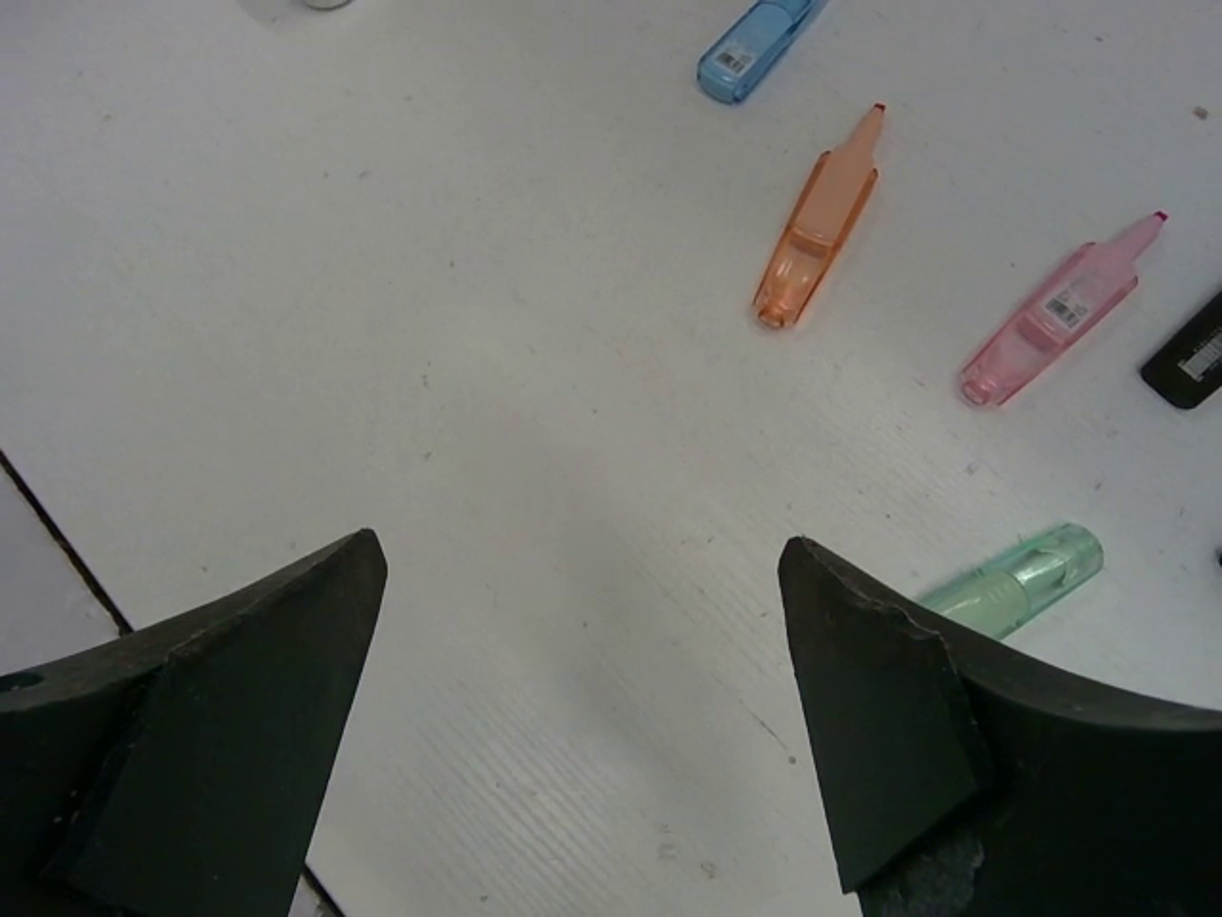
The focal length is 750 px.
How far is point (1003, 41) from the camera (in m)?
0.341
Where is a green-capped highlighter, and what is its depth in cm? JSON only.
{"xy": [1003, 593], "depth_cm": 26.7}
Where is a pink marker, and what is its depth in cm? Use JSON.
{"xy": [1096, 277], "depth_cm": 29.5}
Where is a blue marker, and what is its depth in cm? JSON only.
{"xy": [739, 58], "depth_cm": 33.4}
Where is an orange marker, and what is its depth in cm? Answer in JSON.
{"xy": [837, 190], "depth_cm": 31.5}
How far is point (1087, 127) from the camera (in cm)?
32.6
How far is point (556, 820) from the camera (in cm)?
27.2
